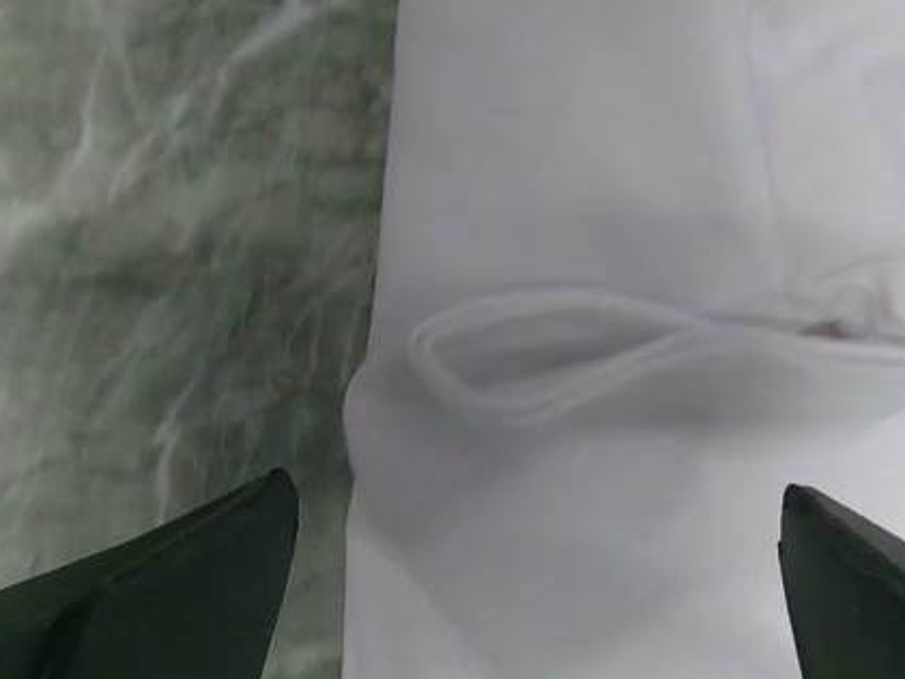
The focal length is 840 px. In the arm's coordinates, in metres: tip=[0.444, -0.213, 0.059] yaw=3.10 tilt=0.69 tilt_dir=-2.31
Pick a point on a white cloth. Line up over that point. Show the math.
White cloth: pixel (766, 164)
Where the gripper would land: (452, 419)
Offset right in the picture ≈ 0.078 m
Offset up in the picture ≈ 0.052 m
Picture right, in the arm's axes = (cos(yaw), sin(yaw)) = (cos(3.10), sin(3.10)) = (-0.999, 0.042)
Picture up, in the arm's axes = (-sin(yaw), cos(yaw)) = (-0.042, -0.999)
Move = offset right × picture right + offset up × picture up = 0.078 × (-0.999, 0.042) + 0.052 × (-0.042, -0.999) = (-0.080, -0.049) m
New position = tip + move = (0.444, -0.213) + (-0.080, -0.049) = (0.364, -0.262) m
Distance to move = √((-0.080)² + (-0.049)²) = 0.094 m
Lined up before moving (within 0.02 m)? 0.094 ≥ 0.02, so no
